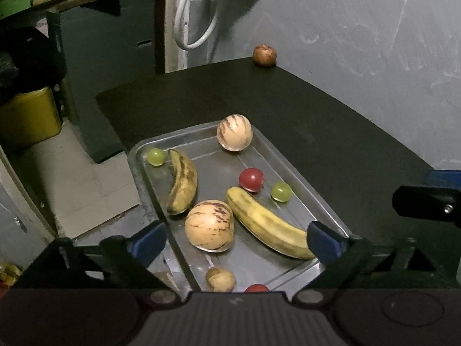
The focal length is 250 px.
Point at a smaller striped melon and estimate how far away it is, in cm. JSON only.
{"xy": [234, 132], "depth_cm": 34.7}
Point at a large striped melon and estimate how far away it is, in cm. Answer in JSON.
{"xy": [209, 225], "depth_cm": 22.9}
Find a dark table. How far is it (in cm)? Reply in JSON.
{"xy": [335, 139], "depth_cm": 44.4}
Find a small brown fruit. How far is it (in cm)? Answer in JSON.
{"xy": [221, 278], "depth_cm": 21.2}
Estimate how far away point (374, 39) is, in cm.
43.5
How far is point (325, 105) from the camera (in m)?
0.532
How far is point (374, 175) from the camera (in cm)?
38.4
